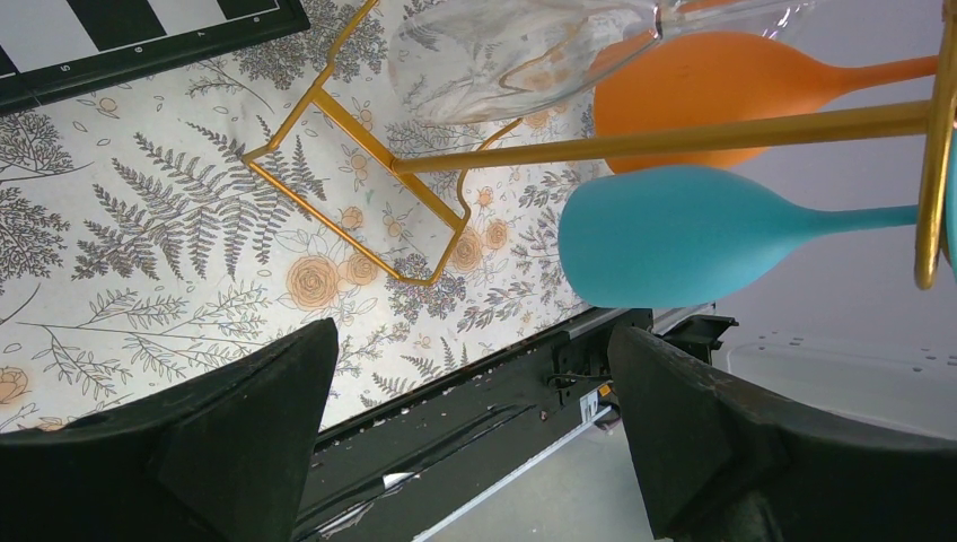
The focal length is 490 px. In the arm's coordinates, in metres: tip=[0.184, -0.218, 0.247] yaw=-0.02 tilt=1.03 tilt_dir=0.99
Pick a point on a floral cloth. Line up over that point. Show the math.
Floral cloth: at (167, 262)
Spot straight below the gripper: (241, 287)
Error right in the picture ≈ -0.042 m
Error up in the picture ≈ 0.017 m
Picture right, in the arm's axes = (cos(yaw), sin(yaw)) = (cos(-0.02), sin(-0.02)) = (1.000, -0.020)
Picture up, in the arm's axes = (-sin(yaw), cos(yaw)) = (0.020, 1.000)
Move = error right * picture right + error up * picture up = -0.042 * (1.000, -0.020) + 0.017 * (0.020, 1.000) = (-0.042, 0.018) m
New position = tip + move = (0.184, -0.218) + (-0.042, 0.018) = (0.142, -0.200) m
Length of the move = sqrt((-0.042)^2 + 0.018^2) = 0.046 m
Lined up before moving (within 0.02 m)? 0.046 >= 0.02, so no
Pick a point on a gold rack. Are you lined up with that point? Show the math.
Gold rack: at (782, 130)
Spot straight below the gripper: (241, 287)
Error right in the picture ≈ 0.116 m
Error up in the picture ≈ 0.073 m
Picture right, in the arm's axes = (cos(yaw), sin(yaw)) = (cos(-0.02), sin(-0.02)) = (1.000, -0.020)
Picture up, in the arm's axes = (-sin(yaw), cos(yaw)) = (0.020, 1.000)
Move = error right * picture right + error up * picture up = 0.116 * (1.000, -0.020) + 0.073 * (0.020, 1.000) = (0.117, 0.071) m
New position = tip + move = (0.184, -0.218) + (0.117, 0.071) = (0.301, -0.147) m
Length of the move = sqrt(0.117^2 + 0.071^2) = 0.137 m
Lined up (within 0.02 m)? 0.137 >= 0.02, so no
